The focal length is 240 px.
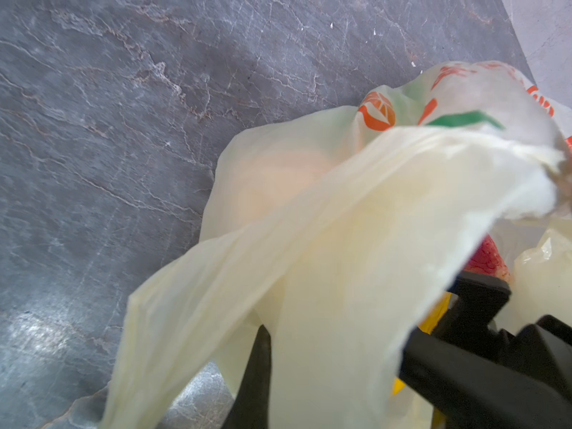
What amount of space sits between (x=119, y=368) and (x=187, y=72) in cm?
15.4

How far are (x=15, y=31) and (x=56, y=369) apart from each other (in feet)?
0.482

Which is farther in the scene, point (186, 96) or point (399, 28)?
point (399, 28)

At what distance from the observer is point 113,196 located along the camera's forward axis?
119 millimetres

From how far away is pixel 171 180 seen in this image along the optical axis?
0.437 ft

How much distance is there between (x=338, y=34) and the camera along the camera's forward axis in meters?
0.200

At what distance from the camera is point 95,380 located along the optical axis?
114mm

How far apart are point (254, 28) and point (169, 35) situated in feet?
0.191

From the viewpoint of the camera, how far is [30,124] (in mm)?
104

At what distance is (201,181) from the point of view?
141 millimetres

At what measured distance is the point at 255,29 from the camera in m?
0.162

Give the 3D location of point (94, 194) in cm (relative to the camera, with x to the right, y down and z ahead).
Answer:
(-9.6, -0.9, 11.5)

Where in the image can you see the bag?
(340, 241)

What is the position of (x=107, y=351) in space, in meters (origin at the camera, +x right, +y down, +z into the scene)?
(-0.088, 0.063, 0.117)

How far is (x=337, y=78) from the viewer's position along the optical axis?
0.647 feet

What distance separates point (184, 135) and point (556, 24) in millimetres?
610

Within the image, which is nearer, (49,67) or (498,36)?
(49,67)

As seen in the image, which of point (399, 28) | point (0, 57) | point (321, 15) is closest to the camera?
point (0, 57)
